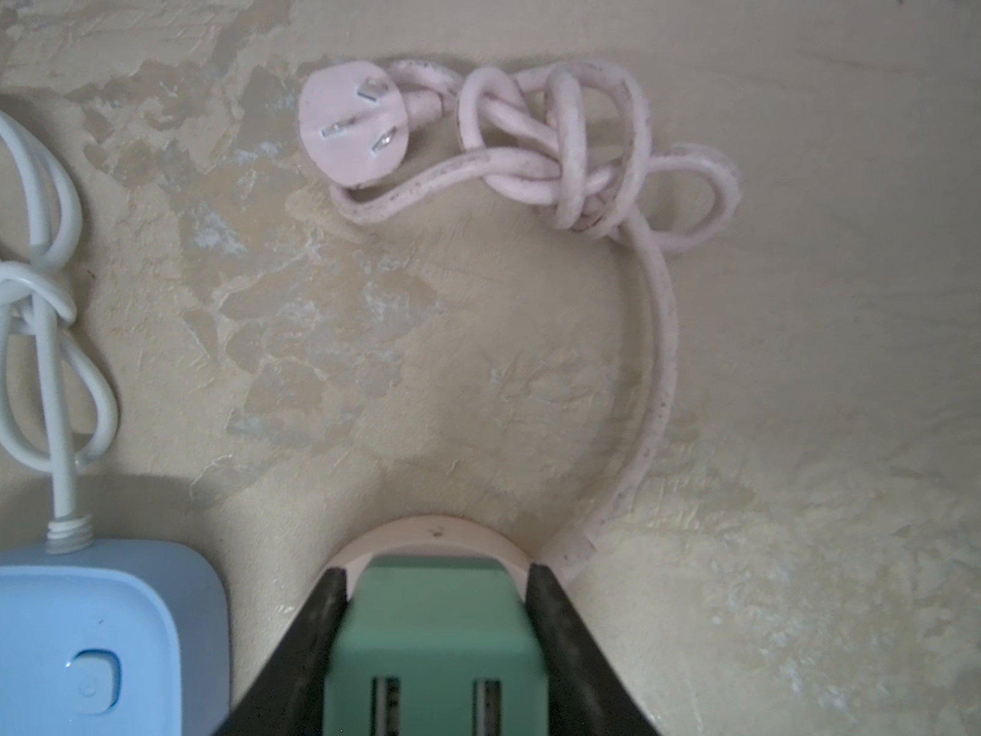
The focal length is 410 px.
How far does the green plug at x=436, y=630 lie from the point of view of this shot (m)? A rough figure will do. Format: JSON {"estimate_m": 0.07}
